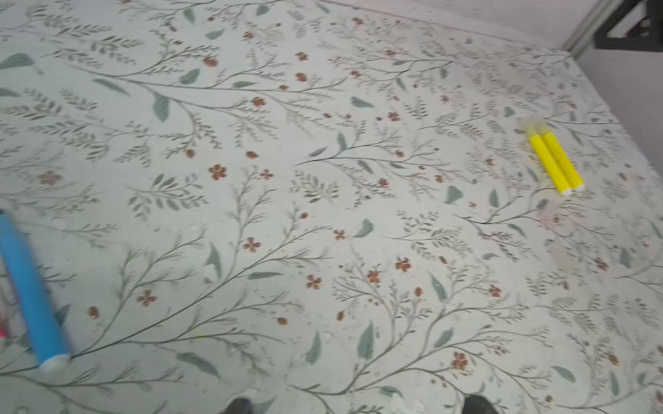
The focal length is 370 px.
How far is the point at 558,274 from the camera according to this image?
1.327 ft

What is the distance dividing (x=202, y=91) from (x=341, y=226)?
0.206 meters

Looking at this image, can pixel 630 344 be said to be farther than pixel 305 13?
No

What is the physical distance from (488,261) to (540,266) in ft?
0.241

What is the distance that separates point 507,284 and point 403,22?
0.444 metres

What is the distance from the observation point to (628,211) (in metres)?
0.505

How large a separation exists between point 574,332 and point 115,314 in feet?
1.390

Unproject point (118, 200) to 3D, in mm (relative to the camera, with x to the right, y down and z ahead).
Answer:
(-175, -5, 321)

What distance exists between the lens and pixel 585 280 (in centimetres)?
41.1

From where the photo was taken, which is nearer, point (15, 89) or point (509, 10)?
point (15, 89)

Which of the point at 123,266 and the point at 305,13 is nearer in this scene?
the point at 123,266

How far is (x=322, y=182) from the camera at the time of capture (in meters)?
0.386

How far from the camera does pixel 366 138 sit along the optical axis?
439 millimetres

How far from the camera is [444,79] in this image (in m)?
0.556

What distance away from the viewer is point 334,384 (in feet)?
0.934

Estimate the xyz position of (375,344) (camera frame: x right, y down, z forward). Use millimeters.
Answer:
(37, 110, 309)

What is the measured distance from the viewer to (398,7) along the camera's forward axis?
64.2 cm

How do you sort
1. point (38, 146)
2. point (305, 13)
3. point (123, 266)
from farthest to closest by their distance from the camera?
point (305, 13), point (38, 146), point (123, 266)

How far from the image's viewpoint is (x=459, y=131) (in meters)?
0.496

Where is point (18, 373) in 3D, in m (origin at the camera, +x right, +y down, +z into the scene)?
(-0.193, 0.097, 0.244)

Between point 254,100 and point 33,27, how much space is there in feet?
0.727

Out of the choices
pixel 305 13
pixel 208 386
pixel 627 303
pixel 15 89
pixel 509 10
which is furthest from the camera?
pixel 509 10

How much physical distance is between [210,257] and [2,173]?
16.8cm
